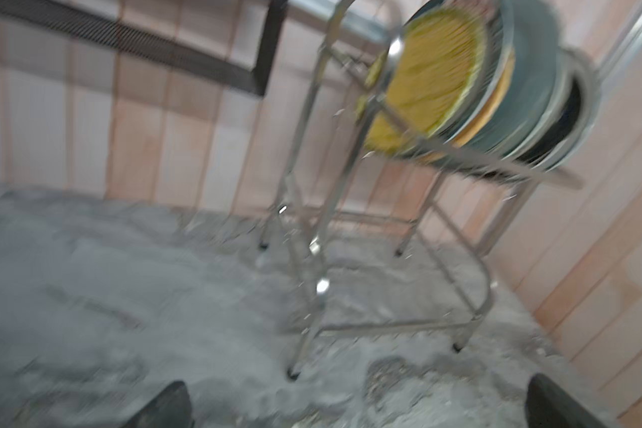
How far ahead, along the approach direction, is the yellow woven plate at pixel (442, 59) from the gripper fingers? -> Approximately 0.354 meters.
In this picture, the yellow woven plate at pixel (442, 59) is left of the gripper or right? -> Should be right.
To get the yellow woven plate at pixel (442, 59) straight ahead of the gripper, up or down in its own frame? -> Move up.
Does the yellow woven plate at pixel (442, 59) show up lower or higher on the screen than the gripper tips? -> The yellow woven plate at pixel (442, 59) is higher in the picture.
